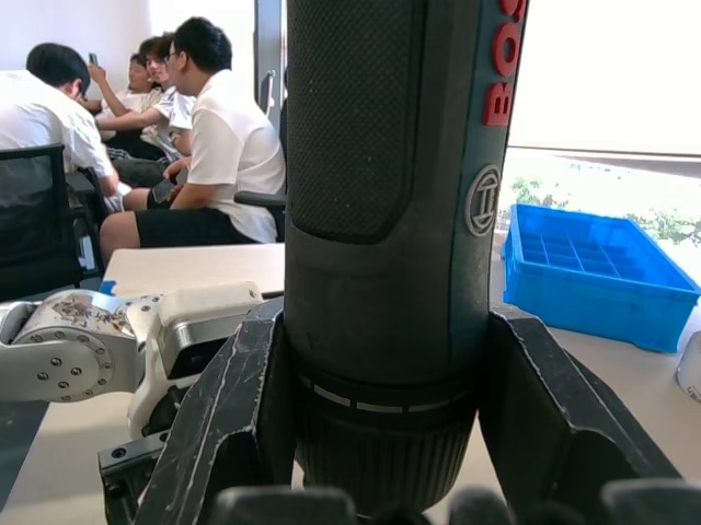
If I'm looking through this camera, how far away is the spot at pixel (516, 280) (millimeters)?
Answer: Approximately 511 mm
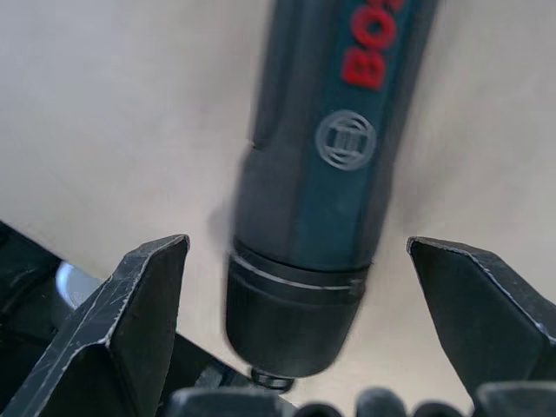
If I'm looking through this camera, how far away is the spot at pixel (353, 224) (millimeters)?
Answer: Approximately 79 mm
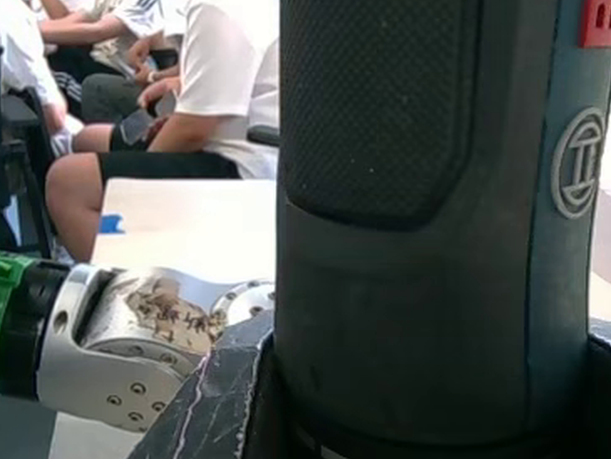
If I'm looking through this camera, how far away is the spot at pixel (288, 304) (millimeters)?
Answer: Approximately 75 mm
